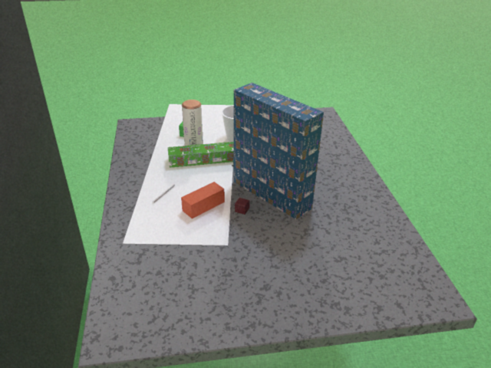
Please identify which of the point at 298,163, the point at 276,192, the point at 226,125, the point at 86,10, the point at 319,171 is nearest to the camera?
the point at 298,163

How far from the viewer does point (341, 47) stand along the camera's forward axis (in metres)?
3.95

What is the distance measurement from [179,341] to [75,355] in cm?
87.9

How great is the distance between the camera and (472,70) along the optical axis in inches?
139.99

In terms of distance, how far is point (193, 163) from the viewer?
1239 mm

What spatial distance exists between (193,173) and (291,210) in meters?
0.30

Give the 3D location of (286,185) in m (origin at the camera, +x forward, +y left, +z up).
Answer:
(1.038, -0.092, -0.003)

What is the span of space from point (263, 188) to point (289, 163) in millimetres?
128

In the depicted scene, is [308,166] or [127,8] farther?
[127,8]

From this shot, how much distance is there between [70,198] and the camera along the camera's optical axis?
1.60m

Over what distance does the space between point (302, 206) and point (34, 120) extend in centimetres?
77.5

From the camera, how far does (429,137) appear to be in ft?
8.84

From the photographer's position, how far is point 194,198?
1.06 metres

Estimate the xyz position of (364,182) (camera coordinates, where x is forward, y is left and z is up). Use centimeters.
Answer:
(118.7, -30.3, 0.3)

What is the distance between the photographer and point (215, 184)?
1.10 meters

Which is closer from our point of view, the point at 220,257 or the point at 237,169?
the point at 220,257

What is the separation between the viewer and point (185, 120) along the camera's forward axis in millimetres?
1256
